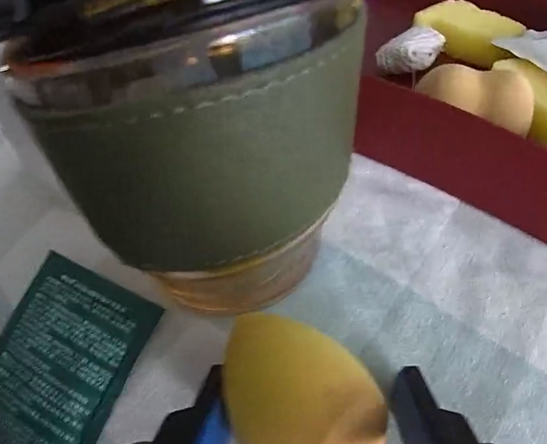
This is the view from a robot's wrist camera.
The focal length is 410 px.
please estimate depth for the point at <239, 159>
I need it in cm. 7.6 cm
For this image, determine the depth of the point at <412, 13>. I need it in cm. 29.1 cm
distance camera the point at <374, 101>
I need it in cm. 15.6 cm
Quick one: depth of the point at <492, 353> in cm? 11.7 cm
Is the point at <118, 402> at less than 6.6 cm from the camera? no
Depth to the point at <274, 265>, please. I need it in cm. 11.7 cm
What's the camera depth reading for the point at <210, 103> in cm? 6.5 cm
